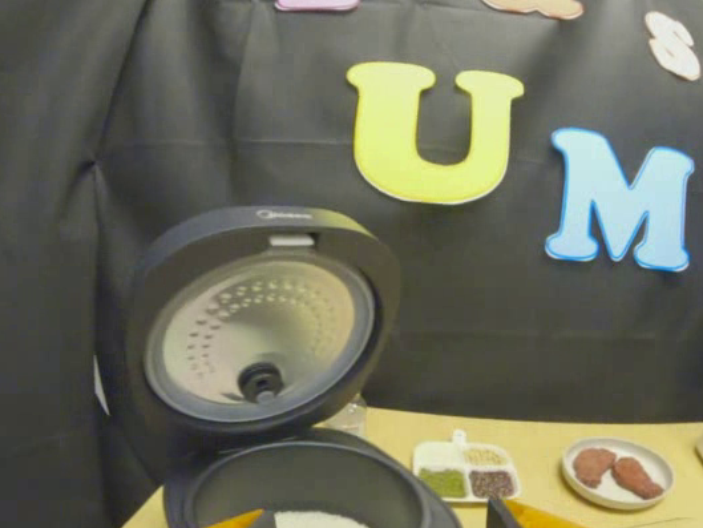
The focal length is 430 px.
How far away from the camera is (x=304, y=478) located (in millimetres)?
415

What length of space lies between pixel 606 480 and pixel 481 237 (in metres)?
0.575

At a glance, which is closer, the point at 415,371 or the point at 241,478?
the point at 241,478

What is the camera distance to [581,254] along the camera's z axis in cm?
80.2

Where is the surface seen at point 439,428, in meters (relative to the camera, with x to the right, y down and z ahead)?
(0.169, 0.363, 0.756)

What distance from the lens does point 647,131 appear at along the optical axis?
2.440ft

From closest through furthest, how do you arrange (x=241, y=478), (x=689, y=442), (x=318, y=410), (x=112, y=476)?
(x=241, y=478), (x=318, y=410), (x=689, y=442), (x=112, y=476)

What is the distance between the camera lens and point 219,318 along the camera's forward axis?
342mm

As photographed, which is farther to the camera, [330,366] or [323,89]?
[323,89]

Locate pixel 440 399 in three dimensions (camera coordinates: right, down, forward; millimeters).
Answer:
(192, 332, 861)

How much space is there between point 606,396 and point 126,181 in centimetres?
123.2

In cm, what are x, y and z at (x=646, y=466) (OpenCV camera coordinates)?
(54.2, 40.7, 55.4)

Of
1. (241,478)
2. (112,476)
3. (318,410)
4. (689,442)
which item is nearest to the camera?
(241,478)

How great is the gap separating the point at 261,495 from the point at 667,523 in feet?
2.020

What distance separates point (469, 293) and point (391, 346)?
0.665ft

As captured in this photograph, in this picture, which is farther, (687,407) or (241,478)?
(687,407)

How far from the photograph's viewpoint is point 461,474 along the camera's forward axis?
58.4cm

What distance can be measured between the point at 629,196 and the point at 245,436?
893 millimetres

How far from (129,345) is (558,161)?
0.831 m

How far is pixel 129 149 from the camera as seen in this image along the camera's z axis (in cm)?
81.3

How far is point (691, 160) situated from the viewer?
0.739m

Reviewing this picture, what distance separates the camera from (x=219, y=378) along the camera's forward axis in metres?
0.380

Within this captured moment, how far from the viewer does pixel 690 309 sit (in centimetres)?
78.5
